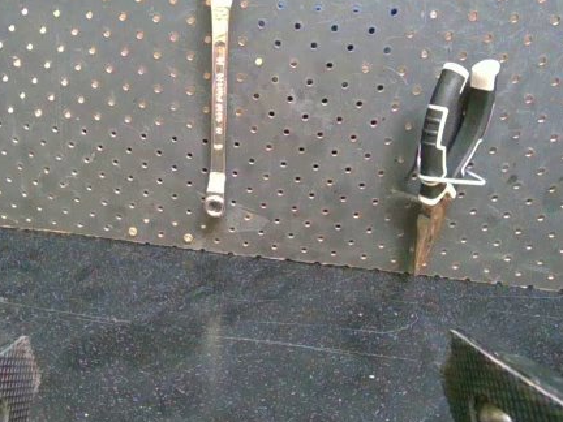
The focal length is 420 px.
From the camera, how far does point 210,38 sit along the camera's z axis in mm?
306

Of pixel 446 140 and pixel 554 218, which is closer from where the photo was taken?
pixel 446 140

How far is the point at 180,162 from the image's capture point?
0.35 meters

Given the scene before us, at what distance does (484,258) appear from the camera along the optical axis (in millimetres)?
378

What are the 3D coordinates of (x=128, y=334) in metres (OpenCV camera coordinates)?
(-0.109, 0.088, 0.291)

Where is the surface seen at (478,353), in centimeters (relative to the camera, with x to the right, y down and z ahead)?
(3.8, 2.7, 8.7)

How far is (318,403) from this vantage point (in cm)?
26.5

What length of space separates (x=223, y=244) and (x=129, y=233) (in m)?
0.09

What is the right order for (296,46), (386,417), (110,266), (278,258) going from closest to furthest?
(386,417) → (296,46) → (110,266) → (278,258)

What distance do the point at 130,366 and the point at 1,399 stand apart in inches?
7.88

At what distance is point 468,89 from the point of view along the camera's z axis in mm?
301

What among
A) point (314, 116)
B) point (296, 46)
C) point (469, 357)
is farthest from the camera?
point (314, 116)

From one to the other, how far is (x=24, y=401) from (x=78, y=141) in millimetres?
294

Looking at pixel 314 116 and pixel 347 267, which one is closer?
pixel 314 116

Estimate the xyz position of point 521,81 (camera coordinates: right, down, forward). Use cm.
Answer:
(16.7, -9.1, 31.6)

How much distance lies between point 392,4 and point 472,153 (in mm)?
117

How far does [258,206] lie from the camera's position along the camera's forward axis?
0.36m

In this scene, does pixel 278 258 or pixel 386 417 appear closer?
pixel 386 417

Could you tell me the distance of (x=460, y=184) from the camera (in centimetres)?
34.8

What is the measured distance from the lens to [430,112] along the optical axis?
0.968 feet

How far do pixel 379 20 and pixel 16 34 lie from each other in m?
0.27

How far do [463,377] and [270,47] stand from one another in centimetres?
26.9

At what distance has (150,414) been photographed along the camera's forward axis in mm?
241
